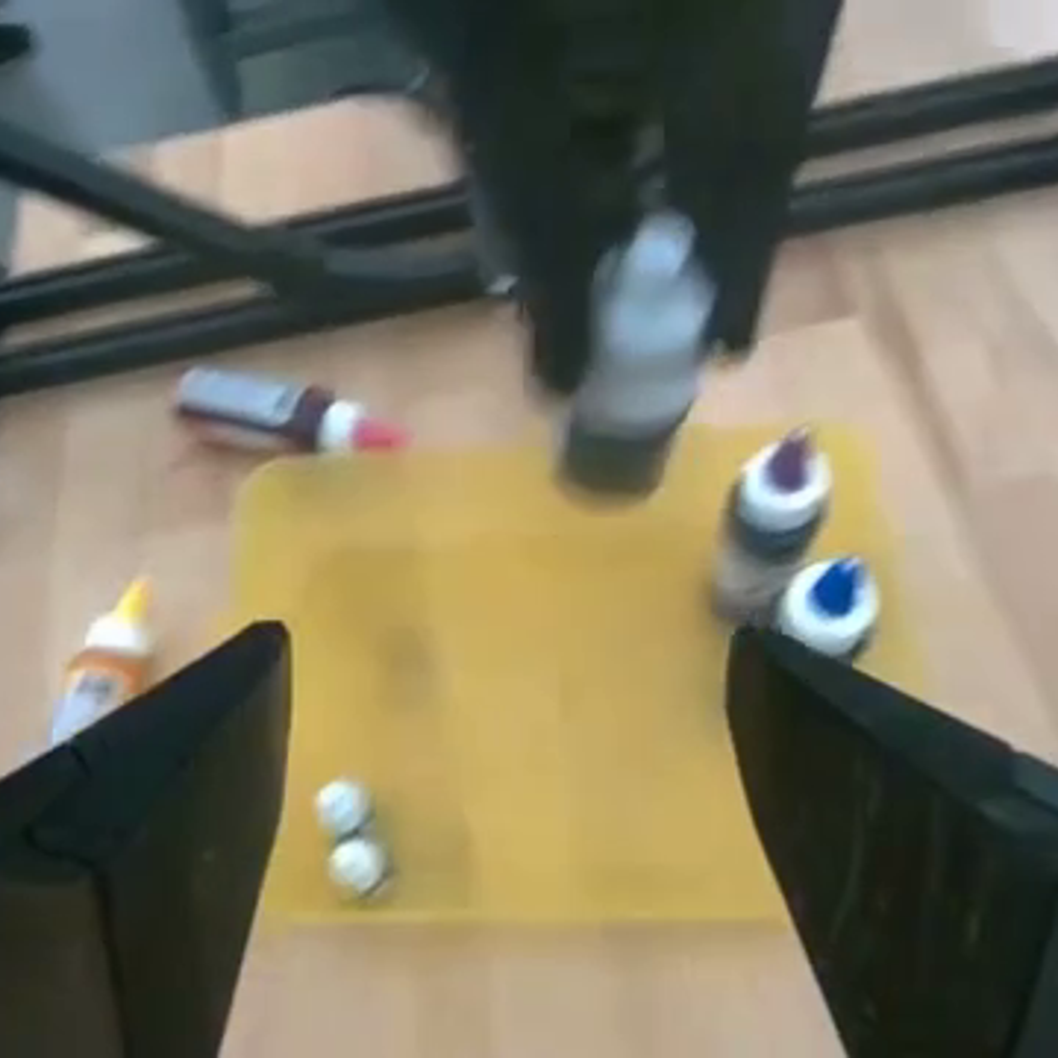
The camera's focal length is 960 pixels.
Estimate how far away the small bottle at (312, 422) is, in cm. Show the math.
True span ≈ 11.9 cm
Endpoints: (176, 398), (408, 439)
Span in pixels = √((408 − 176)² + (439 − 398)²) = 236 px
Depth = focal length × true span / span in pixels = 960 × 11.9 / 236 = 48.4 cm
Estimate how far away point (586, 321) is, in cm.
11.3
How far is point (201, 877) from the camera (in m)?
0.076
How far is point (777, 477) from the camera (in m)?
0.333
